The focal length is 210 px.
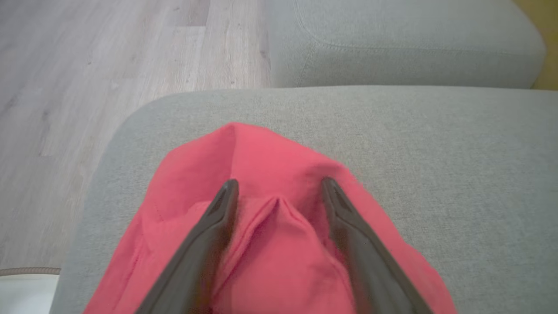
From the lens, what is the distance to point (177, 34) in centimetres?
86.4

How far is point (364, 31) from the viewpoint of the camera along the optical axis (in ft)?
1.17

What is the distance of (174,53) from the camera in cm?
81.0

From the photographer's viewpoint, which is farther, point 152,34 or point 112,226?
point 152,34

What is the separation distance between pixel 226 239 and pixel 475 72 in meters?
0.55

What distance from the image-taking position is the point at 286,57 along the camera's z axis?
0.42 meters

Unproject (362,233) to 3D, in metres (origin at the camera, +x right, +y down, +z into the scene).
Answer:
(0.029, 0.023, 0.073)

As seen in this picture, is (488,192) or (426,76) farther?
(426,76)

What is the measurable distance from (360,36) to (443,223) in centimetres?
32.4

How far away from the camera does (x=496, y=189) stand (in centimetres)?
19.3

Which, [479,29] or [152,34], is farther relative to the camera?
[152,34]

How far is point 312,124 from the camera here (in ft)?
0.76

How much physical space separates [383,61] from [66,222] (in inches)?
33.02

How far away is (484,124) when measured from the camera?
0.24m

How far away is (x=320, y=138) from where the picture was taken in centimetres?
22.2

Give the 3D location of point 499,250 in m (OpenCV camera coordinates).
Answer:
(0.184, 0.071, 0.167)

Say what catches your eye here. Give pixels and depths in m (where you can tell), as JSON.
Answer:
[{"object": "crumpled red garment", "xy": [261, 148]}, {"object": "sofa cushion", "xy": [436, 153], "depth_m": 0.213}]

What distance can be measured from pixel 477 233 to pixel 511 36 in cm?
46.6
